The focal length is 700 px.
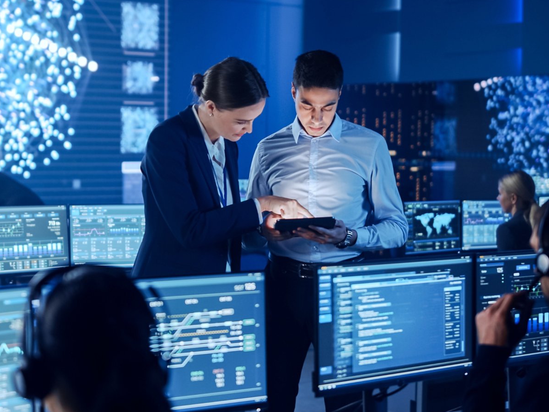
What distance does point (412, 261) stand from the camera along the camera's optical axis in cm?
185

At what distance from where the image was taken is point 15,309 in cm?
148

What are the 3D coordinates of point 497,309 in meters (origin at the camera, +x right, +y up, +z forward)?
(0.46, -0.21, 1.43)

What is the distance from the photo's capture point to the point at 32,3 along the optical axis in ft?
16.5

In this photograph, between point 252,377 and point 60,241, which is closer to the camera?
point 252,377

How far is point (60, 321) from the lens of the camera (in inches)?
32.9

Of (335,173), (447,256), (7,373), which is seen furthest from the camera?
(335,173)

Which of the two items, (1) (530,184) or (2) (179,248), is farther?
(1) (530,184)

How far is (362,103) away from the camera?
569 cm

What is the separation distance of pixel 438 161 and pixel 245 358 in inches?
157

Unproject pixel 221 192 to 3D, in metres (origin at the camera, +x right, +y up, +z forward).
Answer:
(-0.18, 0.05, 2.38)

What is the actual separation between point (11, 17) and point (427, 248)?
11.0ft

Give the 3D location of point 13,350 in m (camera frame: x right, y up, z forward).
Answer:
(-0.55, -0.30, 1.47)

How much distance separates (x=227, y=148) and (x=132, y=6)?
3.42 metres

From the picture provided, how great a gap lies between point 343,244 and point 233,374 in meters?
0.82

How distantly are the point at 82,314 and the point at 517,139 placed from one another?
14.9 ft

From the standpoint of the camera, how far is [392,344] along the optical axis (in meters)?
1.83

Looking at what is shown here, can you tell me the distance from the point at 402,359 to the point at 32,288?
1.16 m

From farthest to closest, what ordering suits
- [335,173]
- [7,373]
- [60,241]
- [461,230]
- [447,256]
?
[461,230]
[60,241]
[335,173]
[447,256]
[7,373]

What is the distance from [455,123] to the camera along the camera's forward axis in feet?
17.1

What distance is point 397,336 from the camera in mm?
1839

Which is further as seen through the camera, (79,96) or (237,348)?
(79,96)

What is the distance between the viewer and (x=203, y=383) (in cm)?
164
